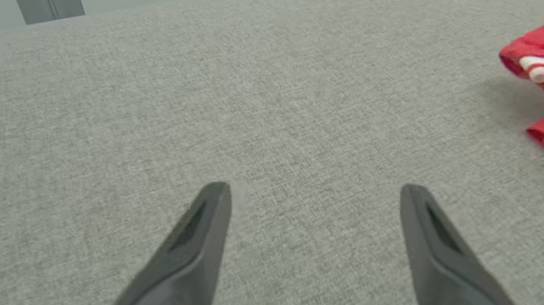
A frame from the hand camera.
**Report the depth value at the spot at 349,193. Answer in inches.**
6.4 in

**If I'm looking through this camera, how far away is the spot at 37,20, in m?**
0.579 m

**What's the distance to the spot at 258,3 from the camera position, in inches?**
12.2 in

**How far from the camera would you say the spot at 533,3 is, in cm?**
31.6 cm

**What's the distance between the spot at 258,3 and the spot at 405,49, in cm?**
11.7 cm

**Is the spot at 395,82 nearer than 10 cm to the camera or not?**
no

